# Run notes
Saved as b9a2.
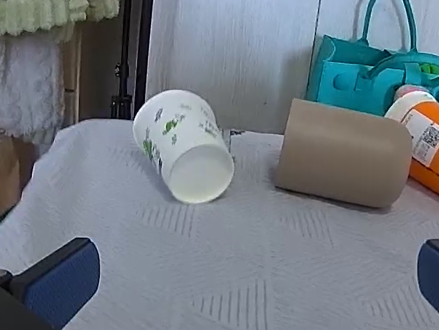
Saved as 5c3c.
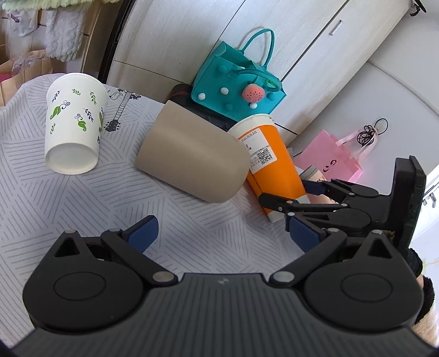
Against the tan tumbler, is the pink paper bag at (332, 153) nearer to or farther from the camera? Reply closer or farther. farther
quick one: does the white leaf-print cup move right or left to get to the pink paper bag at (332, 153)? right
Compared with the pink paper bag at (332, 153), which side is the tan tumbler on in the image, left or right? left
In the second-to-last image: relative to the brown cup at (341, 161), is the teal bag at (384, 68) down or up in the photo up
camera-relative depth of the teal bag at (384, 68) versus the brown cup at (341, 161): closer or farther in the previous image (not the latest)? farther
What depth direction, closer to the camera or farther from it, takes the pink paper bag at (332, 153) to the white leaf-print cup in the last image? closer
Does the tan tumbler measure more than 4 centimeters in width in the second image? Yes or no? yes
